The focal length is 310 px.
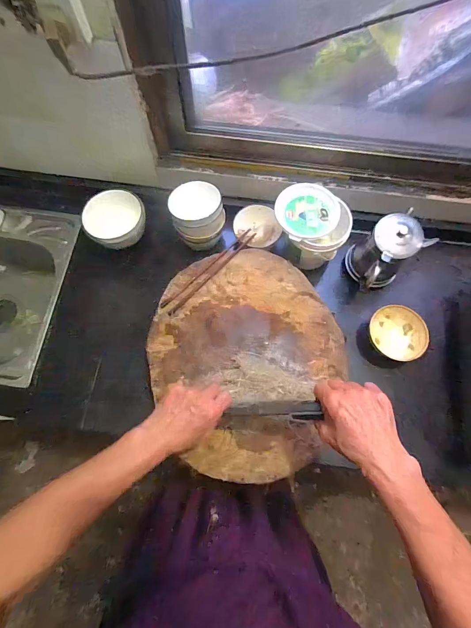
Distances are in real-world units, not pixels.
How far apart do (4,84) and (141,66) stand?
0.276m

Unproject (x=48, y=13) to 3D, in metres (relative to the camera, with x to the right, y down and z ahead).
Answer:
(-0.238, -0.382, 0.390)

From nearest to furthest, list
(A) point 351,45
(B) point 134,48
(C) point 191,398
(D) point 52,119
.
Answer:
(C) point 191,398 → (B) point 134,48 → (D) point 52,119 → (A) point 351,45

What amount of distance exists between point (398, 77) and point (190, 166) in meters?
0.538

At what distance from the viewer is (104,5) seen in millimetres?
417

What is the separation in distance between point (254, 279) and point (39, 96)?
0.535m

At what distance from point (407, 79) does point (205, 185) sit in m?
0.537

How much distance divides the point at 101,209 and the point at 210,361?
40.8 centimetres

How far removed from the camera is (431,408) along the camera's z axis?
0.622 metres

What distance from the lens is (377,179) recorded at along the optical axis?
2.183ft

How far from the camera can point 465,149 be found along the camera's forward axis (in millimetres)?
662

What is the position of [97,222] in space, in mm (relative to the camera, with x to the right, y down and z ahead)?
(-298, -198, 662)

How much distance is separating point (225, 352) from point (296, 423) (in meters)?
0.175

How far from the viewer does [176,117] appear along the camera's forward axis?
0.586 metres

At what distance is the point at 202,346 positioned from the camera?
57.7 centimetres

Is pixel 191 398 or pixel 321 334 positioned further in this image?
pixel 321 334

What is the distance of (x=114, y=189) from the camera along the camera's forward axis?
67.2 cm

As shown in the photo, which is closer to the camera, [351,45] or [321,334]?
[321,334]

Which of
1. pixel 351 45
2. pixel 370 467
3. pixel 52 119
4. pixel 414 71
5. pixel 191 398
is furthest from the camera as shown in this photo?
pixel 351 45

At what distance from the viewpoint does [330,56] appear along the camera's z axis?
822 mm

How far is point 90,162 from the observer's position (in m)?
0.675

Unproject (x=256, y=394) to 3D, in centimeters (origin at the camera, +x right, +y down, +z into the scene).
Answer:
(3.7, 13.8, 52.3)

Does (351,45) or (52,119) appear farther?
(351,45)
